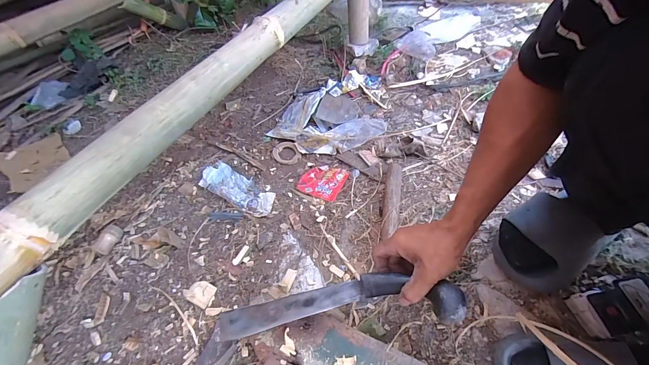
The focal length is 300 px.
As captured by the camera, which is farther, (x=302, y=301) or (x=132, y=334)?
(x=132, y=334)

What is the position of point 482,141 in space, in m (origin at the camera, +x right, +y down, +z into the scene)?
(0.198, -0.051, 0.377)

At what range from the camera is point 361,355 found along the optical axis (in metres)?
0.41

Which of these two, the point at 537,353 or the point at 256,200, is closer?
the point at 537,353

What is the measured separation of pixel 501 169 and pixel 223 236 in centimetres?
52.7

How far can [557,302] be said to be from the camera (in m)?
0.47

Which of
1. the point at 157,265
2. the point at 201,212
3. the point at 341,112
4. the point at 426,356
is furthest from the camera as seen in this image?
the point at 341,112

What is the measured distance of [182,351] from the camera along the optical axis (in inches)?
19.28

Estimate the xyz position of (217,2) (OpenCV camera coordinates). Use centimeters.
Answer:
(-44.0, -74.1, 123.6)

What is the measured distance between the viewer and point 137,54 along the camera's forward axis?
1.22 m

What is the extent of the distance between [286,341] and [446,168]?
503mm

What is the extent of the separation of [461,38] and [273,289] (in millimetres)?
1111

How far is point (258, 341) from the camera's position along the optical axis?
0.45 m

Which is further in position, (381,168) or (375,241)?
(381,168)

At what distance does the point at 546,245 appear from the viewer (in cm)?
48.3

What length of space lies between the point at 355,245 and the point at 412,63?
0.74 m

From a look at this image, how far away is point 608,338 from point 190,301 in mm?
651

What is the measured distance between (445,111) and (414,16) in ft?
2.15

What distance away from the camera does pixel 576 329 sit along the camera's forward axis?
17.49 inches

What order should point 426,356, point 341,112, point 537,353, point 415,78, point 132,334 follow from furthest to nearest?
point 415,78 → point 341,112 → point 132,334 → point 426,356 → point 537,353

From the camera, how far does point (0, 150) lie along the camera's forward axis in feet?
2.98

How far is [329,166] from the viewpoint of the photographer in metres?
0.76

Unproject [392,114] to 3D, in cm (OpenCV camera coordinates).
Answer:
(19.5, -19.7, 86.5)
